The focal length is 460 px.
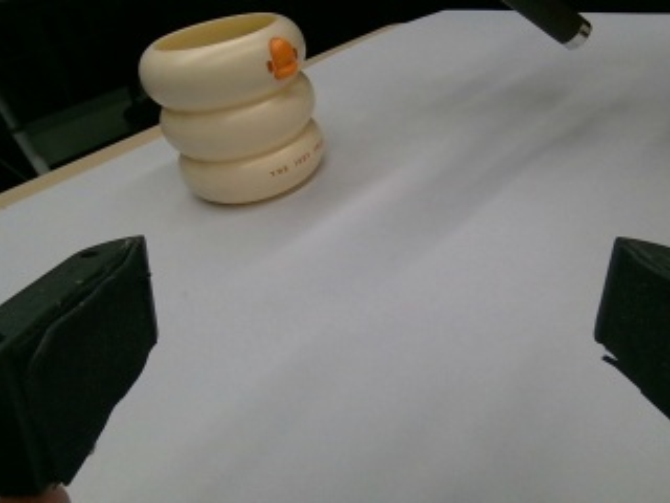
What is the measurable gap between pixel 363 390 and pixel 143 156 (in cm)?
32.2

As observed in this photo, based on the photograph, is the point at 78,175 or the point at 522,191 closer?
the point at 522,191

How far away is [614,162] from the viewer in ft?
0.914

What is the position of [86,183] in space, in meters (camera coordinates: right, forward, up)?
(-0.206, 0.380, 0.057)

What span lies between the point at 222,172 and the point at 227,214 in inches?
1.14

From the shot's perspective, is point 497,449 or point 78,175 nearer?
point 497,449

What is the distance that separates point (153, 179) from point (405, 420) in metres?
0.285

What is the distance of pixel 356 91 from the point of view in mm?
447

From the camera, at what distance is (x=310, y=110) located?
29.6 cm

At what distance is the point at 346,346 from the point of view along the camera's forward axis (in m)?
0.199

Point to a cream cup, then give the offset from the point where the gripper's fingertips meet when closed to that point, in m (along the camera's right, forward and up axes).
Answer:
[235, 97], offset (-0.068, 0.146, 0.095)

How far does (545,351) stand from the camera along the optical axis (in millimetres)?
180

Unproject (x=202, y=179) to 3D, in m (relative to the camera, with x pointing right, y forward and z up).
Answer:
(-0.087, 0.298, 0.047)

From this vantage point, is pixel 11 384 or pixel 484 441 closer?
pixel 11 384

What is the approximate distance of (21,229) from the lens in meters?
0.334

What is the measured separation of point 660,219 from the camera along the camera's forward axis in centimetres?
23.1

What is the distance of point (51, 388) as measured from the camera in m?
0.063

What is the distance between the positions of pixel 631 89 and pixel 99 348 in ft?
1.392
